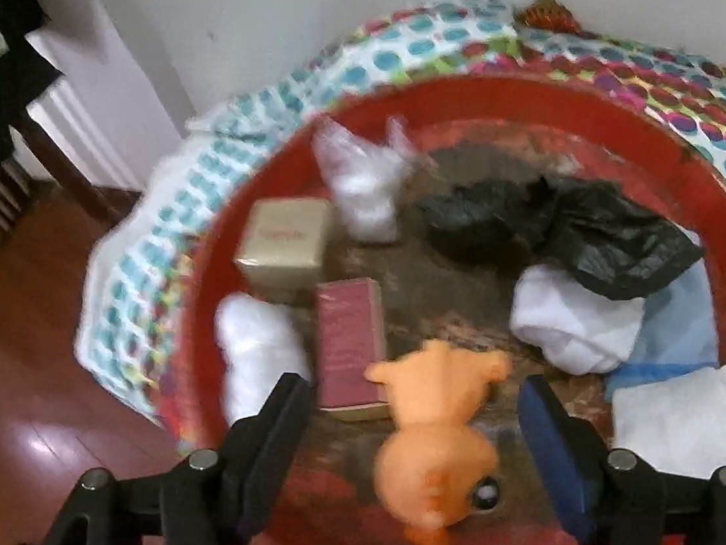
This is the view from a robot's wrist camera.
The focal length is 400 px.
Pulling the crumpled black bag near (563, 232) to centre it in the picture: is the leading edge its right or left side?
left
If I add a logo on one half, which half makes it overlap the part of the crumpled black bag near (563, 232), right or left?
right
